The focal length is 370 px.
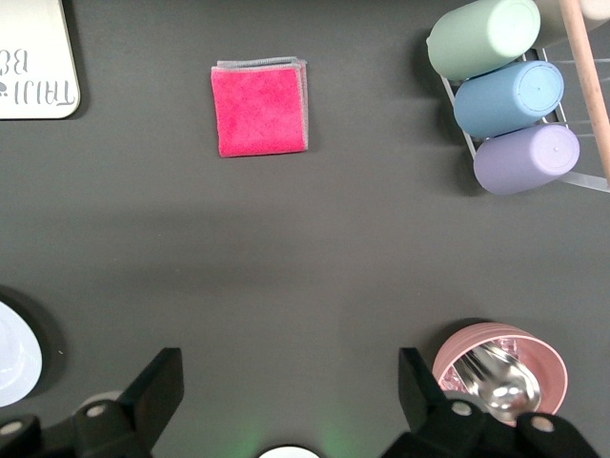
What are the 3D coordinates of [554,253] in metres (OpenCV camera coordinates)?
(0.385, 0.036, 0.571)

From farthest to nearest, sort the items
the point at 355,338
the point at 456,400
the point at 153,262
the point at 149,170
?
the point at 355,338 > the point at 153,262 > the point at 149,170 > the point at 456,400

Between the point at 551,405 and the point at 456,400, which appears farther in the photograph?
the point at 551,405

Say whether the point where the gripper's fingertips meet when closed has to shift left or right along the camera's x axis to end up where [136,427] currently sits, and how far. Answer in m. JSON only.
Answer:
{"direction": "left", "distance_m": 0.043}

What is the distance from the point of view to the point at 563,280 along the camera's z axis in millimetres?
585

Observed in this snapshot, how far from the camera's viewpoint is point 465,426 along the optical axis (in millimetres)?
97

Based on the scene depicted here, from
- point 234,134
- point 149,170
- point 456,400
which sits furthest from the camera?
point 149,170

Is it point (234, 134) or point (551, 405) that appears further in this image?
point (551, 405)

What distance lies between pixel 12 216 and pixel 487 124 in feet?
2.166

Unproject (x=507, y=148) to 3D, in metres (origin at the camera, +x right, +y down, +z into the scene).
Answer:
(0.224, -0.092, 0.411)

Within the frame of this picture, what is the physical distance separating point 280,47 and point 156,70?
0.547 ft

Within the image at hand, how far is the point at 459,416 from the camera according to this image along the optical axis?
3.96 inches

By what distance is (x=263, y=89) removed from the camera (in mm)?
478

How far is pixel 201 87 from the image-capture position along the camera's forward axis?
49.1 centimetres

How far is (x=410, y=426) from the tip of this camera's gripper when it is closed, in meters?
0.059

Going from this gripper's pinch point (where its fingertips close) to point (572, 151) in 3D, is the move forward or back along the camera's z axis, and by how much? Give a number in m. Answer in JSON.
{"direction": "forward", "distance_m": 0.207}

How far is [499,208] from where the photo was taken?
0.549m

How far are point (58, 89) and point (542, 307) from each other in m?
0.790

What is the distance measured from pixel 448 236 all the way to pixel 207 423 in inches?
20.77

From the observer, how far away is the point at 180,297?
0.584 meters

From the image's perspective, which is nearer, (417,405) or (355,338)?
(417,405)

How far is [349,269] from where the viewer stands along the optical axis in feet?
1.883

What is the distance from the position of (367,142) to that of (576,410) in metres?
0.615

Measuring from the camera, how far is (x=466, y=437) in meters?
0.093

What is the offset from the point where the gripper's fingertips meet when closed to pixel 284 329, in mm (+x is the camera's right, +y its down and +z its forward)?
(-27, 103, 440)

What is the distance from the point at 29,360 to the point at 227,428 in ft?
1.133

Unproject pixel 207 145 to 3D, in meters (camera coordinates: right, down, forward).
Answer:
(-0.140, -0.118, 0.514)
